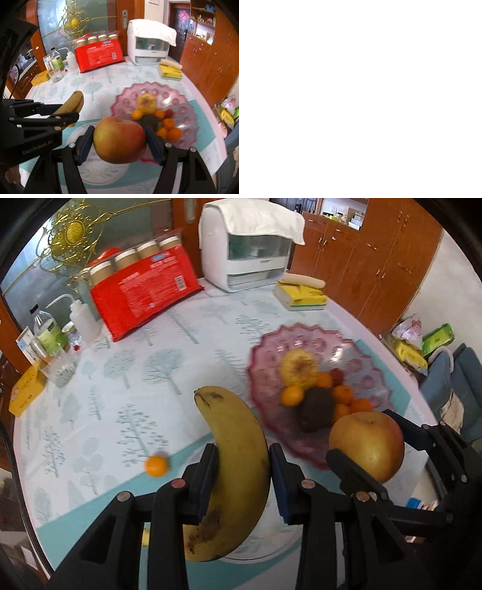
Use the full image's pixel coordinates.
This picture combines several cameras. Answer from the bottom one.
Q1. Out of the white appliance @ <250, 249> and the point at <139, 265>, which one is the farther away?
A1. white appliance @ <250, 249>

Q2. What's the depth of the yellow apple @ <298, 368> in this frame (mm)?
A2. 278

Q3. What is the depth value of the yellow banana @ <238, 457> (mm)?
A3. 105

Q4. Range to the dark fruit @ <316, 406> (mm)?
A4. 259

Q5. Is the yellow tissue pack @ <301, 294> in excess of 600 millimeters from the lens?
A5. no

Q6. How far from the camera would you say the point at <386, 397> is (mm)?
A6. 267

Q7. Now find how far the white appliance @ <250, 249> is from the yellow banana @ <238, 457>. Report lengths in mm.
A7. 530

